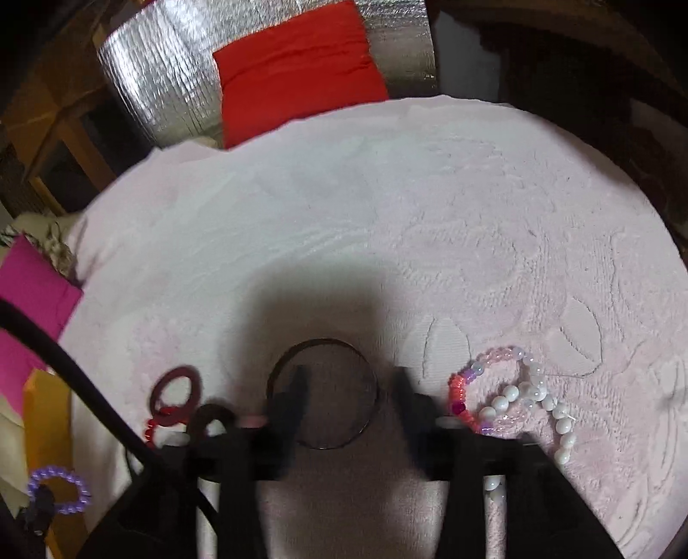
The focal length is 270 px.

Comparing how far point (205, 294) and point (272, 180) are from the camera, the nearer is point (205, 294).
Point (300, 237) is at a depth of 8.1 inches.
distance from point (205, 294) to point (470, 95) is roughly 35.9 inches
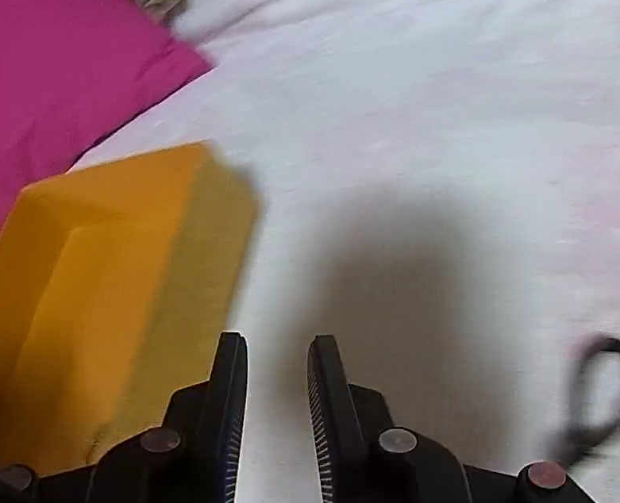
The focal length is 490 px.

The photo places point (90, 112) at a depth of 17.8 inches.
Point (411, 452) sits 3.0 inches from the camera.
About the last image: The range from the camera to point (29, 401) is 11.6 inches.
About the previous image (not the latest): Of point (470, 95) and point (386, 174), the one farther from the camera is point (470, 95).
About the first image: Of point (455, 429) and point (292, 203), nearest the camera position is point (455, 429).
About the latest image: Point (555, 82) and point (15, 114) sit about 19.2 inches from each other.
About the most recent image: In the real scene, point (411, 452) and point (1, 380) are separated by 13.8 inches, point to point.
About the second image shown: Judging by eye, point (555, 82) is 11.2 inches from the camera.
